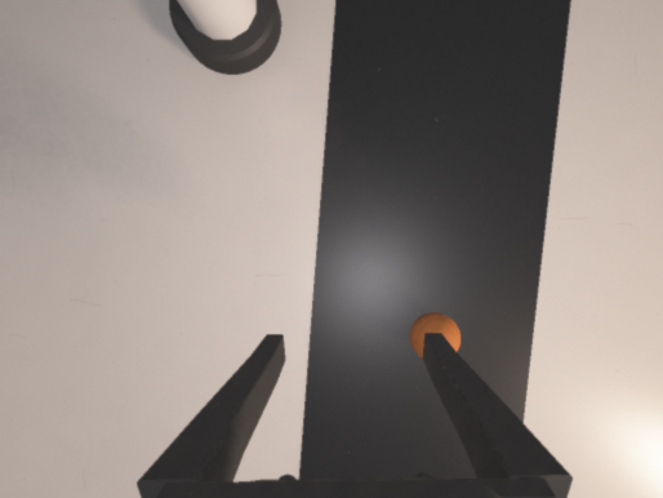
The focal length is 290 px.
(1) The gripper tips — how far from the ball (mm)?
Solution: 98
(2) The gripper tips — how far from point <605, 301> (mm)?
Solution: 262
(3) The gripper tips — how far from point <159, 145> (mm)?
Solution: 261
